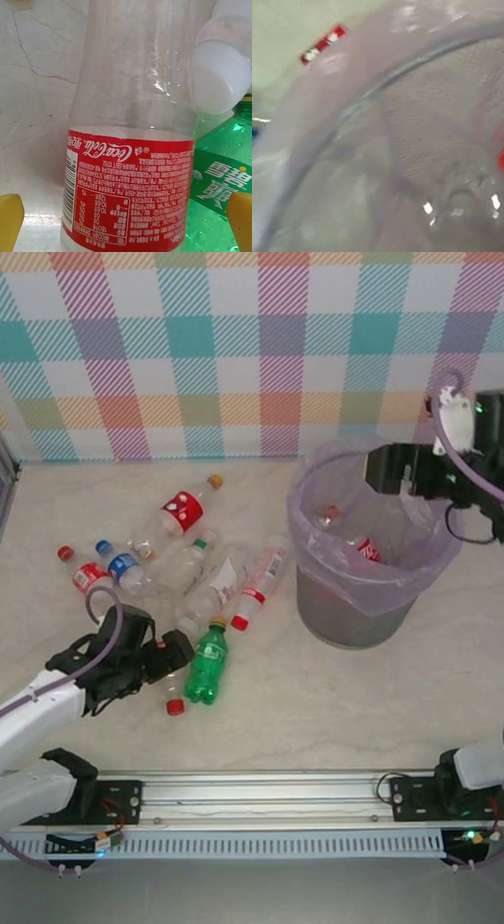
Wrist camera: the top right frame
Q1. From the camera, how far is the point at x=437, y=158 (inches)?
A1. About 11.3 in.

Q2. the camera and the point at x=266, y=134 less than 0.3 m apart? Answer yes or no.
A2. Yes.

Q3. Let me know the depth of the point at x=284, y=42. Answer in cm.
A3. About 71.4 cm.

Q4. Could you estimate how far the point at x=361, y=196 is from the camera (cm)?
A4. About 26.2 cm.

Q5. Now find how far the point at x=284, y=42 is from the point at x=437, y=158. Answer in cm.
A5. About 48.2 cm.

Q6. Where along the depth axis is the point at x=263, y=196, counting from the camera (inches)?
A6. About 8.6 in.

